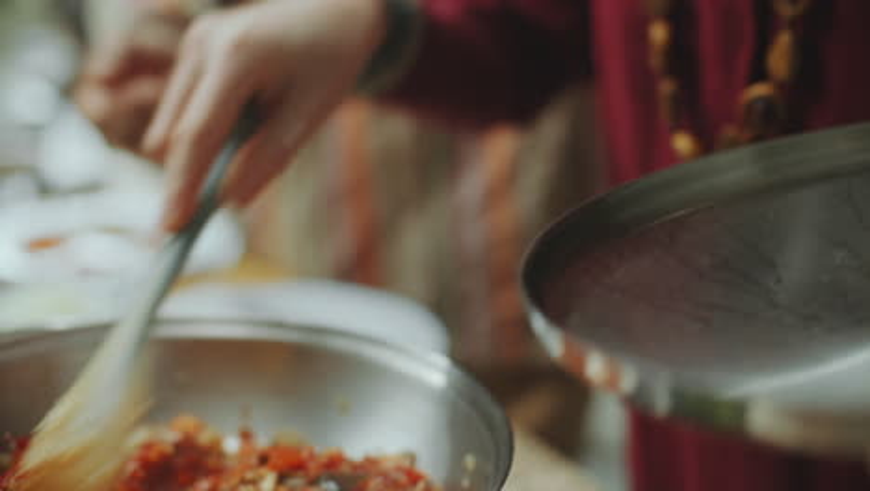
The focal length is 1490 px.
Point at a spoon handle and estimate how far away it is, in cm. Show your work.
Position in the image: (179, 244)
Edge pixels: (121, 371), (255, 108)
Apparent size = sqrt((255 - 121)^2 + (371 - 108)^2) = 295 px
Actual size ≈ 14.0 cm
Distance from the camera = focal length * actual size / apparent size = 1490 * 14.0 / 295 = 70.7 cm
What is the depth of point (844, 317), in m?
0.57
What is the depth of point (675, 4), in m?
0.81
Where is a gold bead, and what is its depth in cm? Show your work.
Position in the image: (763, 110)
Edge pixels: (761, 136), (763, 82)
Apparent size = sqrt((763 - 761)^2 + (136 - 82)^2) = 54 px
Actual size ≈ 2.8 cm
Distance from the camera = focal length * actual size / apparent size = 1490 * 2.8 / 54 = 77.3 cm
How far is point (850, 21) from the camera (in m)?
0.76
